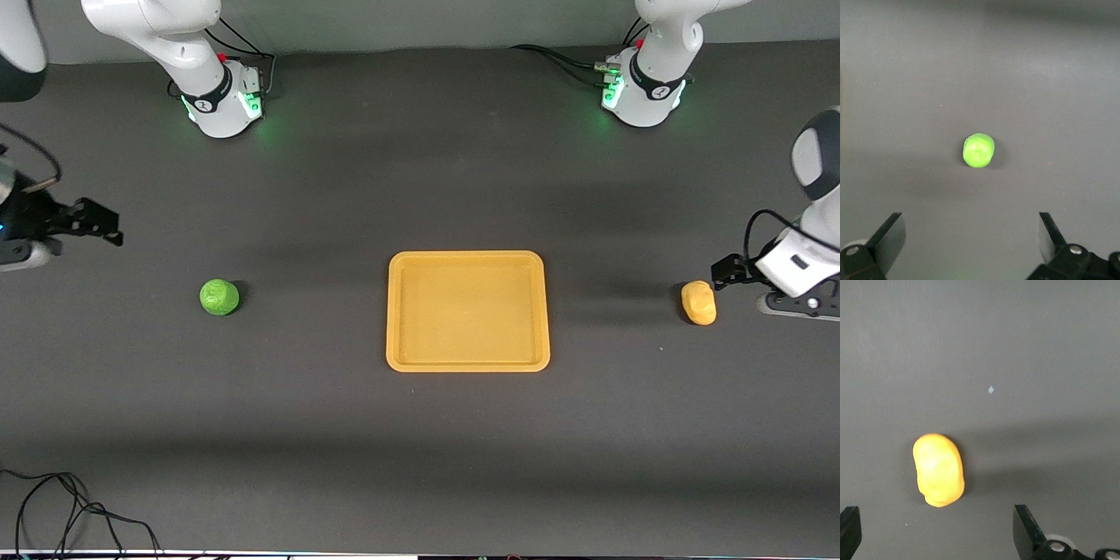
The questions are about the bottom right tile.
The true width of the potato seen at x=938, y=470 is 5.7cm.
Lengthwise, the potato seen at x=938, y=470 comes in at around 9.0cm.
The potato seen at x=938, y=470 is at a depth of 30.6cm.
